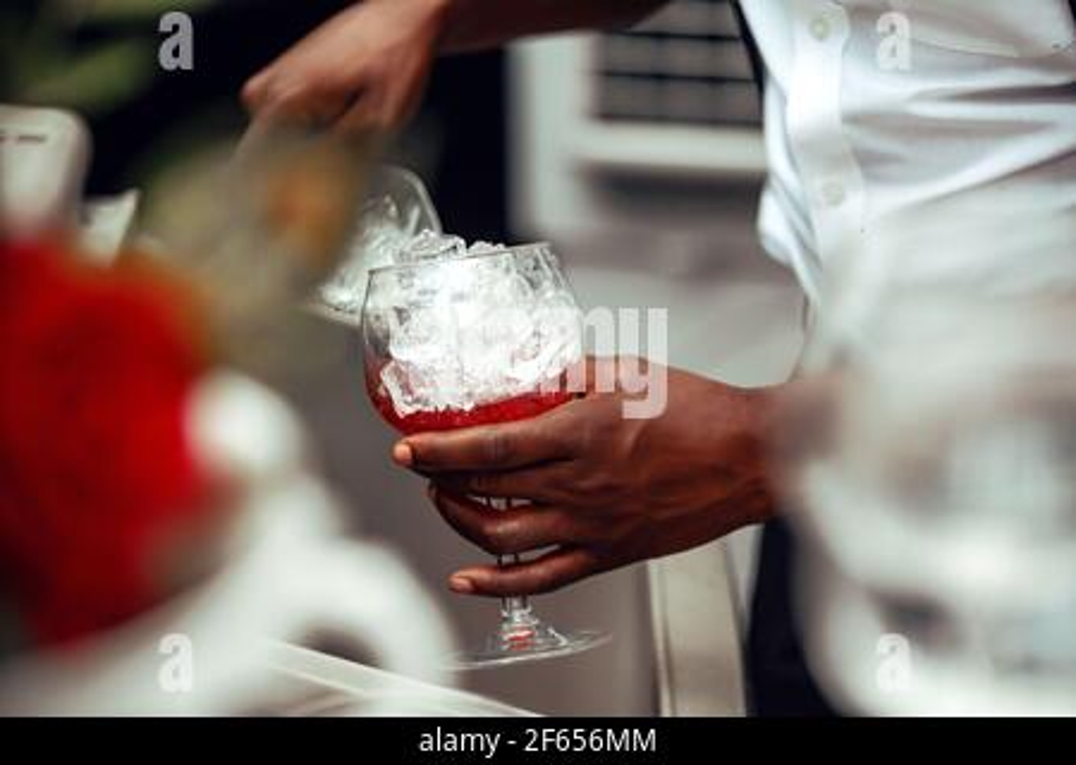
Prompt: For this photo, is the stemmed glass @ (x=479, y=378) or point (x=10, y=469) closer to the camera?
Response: point (x=10, y=469)

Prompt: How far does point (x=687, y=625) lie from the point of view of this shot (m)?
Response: 1.38 meters

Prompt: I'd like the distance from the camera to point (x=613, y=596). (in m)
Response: 1.37 meters

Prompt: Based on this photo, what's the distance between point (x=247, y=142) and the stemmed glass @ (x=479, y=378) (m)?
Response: 0.25 meters

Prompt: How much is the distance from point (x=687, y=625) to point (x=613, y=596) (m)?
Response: 0.04 meters

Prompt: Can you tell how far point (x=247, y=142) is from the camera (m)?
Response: 1.39 meters

